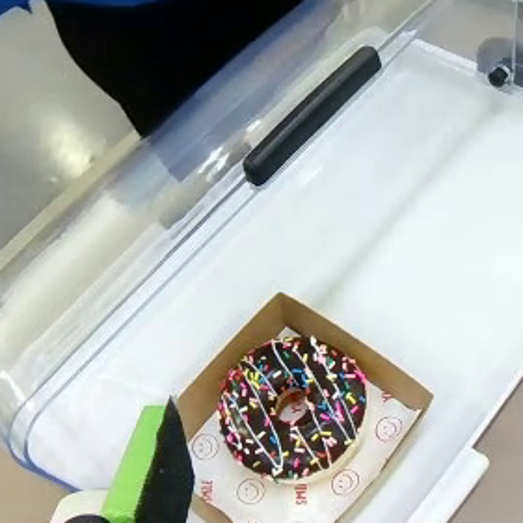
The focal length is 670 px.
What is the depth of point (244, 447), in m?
0.384
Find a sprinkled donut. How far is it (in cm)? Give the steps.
Location: (293, 399)
Opposite edges: (256, 472), (325, 344)
Apparent size = sqrt((325 - 256)^2 + (472 - 344)^2) = 145 px
True size: about 9.0 cm
Depth = focal length * true size / apparent size = 670 * 9.0 / 145 = 41.6 cm
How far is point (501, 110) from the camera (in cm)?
55.5
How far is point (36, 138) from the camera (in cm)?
199.5
